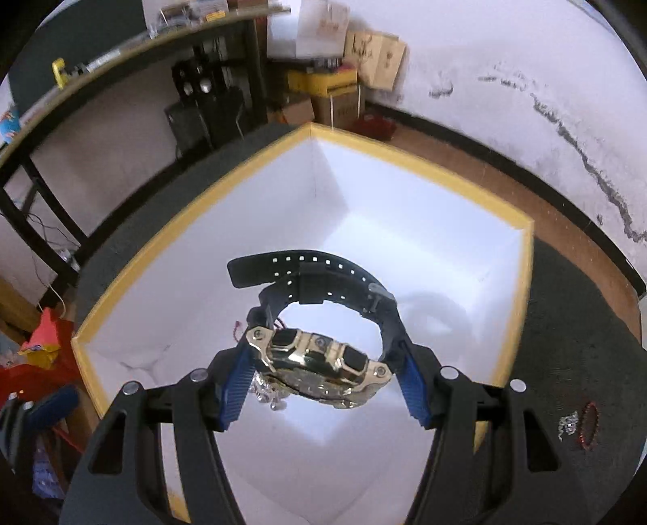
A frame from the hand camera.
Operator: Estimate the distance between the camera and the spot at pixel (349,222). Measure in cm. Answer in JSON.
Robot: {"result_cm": 29.5}
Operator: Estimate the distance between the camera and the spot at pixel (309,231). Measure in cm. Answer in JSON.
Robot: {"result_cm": 28.8}
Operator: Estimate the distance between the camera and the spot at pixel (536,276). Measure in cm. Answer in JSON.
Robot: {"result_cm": 24.4}
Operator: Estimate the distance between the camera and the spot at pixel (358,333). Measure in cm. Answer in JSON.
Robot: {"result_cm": 22.2}
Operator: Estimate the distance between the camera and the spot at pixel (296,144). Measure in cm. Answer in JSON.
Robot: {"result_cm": 23.7}
